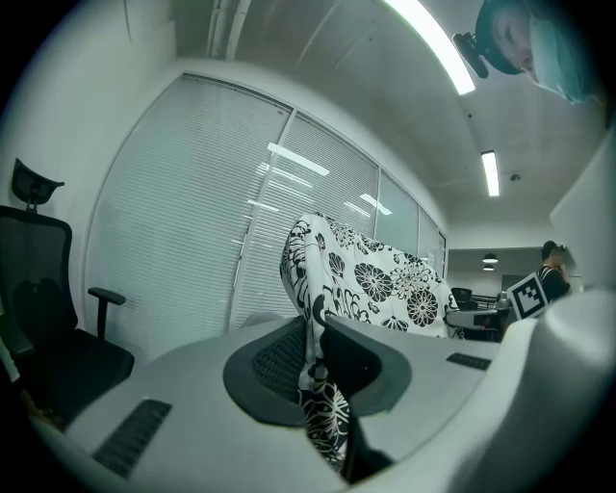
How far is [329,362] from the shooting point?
0.260 feet

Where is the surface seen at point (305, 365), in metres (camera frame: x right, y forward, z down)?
(-0.002, 0.088, 0.089)

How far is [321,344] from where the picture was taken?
85mm

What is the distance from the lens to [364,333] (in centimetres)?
6.9

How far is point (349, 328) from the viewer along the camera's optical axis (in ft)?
0.25

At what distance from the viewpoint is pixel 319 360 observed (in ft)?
0.28

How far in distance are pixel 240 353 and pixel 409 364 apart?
0.07 meters

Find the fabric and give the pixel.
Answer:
[323,405]

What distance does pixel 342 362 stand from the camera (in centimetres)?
7.0

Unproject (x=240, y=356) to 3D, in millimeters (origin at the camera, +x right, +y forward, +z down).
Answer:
(-31, 52, 51)

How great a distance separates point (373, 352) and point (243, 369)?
0.184 ft

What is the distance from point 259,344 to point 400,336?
7.4 centimetres

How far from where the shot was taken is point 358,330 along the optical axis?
73 mm

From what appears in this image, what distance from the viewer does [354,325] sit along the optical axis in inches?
3.11
